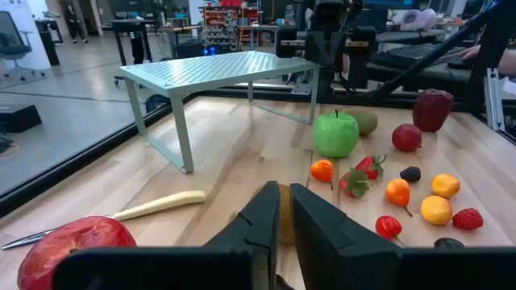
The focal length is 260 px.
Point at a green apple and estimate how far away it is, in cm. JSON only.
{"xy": [335, 127], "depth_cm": 34.3}
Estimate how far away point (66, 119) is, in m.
2.66
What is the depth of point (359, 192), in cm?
29.7
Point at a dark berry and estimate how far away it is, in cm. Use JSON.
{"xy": [411, 174], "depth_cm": 29.9}
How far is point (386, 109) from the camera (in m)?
0.48
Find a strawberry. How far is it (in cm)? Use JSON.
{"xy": [468, 221], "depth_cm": 23.7}
